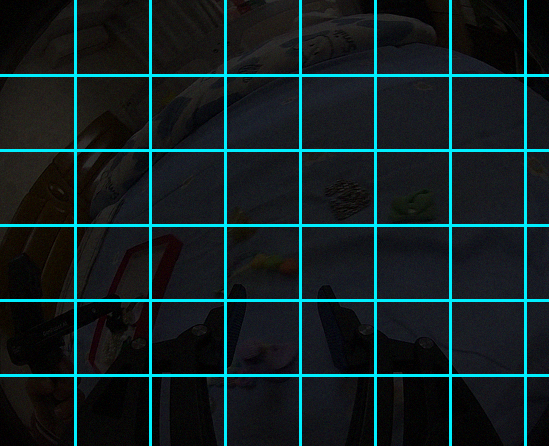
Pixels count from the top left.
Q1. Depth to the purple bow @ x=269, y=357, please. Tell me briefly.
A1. The purple bow @ x=269, y=357 sits 14.6cm from the camera.

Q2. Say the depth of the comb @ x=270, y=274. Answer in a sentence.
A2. The distance from the camera to the comb @ x=270, y=274 comes out to 20.6cm.

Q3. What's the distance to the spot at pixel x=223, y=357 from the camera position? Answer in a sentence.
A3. By my estimate, the spot at pixel x=223, y=357 is 6.9cm from the camera.

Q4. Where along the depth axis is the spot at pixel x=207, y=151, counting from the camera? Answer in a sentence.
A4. The spot at pixel x=207, y=151 lies at roughly 52.5cm from the camera.

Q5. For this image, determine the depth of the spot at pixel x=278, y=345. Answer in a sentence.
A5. The spot at pixel x=278, y=345 appears at a camera distance of 15.3cm.

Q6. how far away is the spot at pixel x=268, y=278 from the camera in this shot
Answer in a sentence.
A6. Seen from the camera, the spot at pixel x=268, y=278 lies at a depth of 20.7cm.

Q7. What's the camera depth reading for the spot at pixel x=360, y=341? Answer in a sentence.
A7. Along the camera's viewing axis, the spot at pixel x=360, y=341 is 7.0cm out.

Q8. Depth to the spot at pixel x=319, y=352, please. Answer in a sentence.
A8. The z-distance from the camera to the spot at pixel x=319, y=352 is 14.4cm.

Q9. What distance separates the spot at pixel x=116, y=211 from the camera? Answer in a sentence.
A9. The spot at pixel x=116, y=211 appears at a camera distance of 74.9cm.

